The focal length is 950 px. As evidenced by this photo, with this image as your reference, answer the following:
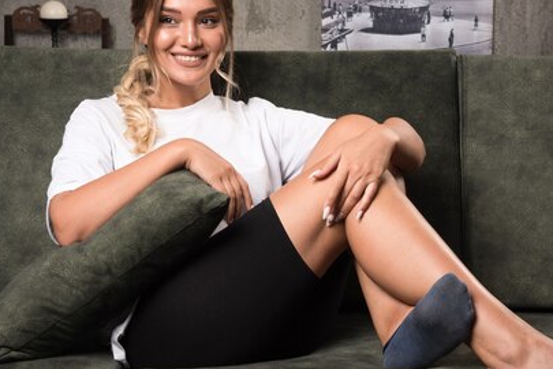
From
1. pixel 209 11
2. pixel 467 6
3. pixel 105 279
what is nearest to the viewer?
pixel 105 279

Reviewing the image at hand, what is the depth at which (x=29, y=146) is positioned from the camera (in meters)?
2.01

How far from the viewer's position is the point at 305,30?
14.7ft

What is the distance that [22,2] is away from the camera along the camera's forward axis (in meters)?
4.48

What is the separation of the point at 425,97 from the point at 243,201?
533 mm

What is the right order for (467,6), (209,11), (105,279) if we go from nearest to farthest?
(105,279), (209,11), (467,6)

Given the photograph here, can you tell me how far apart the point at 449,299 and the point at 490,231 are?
0.56 meters

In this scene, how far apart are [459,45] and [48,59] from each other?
9.20 feet

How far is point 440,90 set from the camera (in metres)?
2.06

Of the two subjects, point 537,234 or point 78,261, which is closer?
point 78,261

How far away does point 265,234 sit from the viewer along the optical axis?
1634 mm

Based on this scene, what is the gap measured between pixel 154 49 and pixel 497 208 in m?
0.79

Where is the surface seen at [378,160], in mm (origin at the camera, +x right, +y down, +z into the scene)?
(181, -42, 1668)

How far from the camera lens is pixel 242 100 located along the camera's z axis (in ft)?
6.81

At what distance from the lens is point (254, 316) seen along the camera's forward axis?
1614 mm

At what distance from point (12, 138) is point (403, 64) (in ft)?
2.78

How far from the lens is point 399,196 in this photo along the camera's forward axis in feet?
5.44

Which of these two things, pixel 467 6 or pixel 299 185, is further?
pixel 467 6

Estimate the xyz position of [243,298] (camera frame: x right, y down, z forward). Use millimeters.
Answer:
(-55, 192, 1614)

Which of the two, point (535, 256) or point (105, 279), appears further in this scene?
point (535, 256)

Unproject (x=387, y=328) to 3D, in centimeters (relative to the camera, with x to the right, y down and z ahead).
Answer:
(19, 25, 166)

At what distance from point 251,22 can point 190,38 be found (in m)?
2.62

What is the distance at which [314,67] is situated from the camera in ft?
6.76
